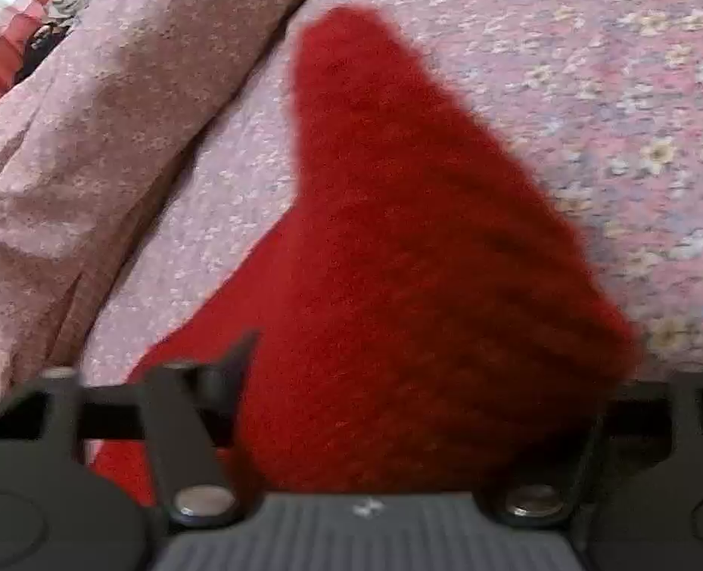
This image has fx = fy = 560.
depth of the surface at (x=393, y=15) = 32.5 centimetres
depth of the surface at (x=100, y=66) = 45.5 centimetres
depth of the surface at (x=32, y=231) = 48.4 centimetres
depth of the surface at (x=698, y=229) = 11.9 centimetres
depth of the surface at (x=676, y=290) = 11.9 centimetres
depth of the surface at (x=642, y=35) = 15.6 centimetres
